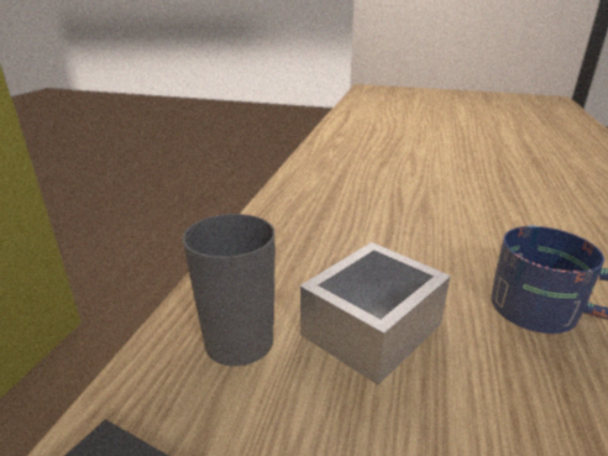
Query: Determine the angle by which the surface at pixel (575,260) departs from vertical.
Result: 1 degree
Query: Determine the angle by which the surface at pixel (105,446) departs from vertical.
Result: 90 degrees
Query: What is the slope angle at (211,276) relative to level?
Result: 88 degrees
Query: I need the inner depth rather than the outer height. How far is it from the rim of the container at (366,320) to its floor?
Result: 38 millimetres
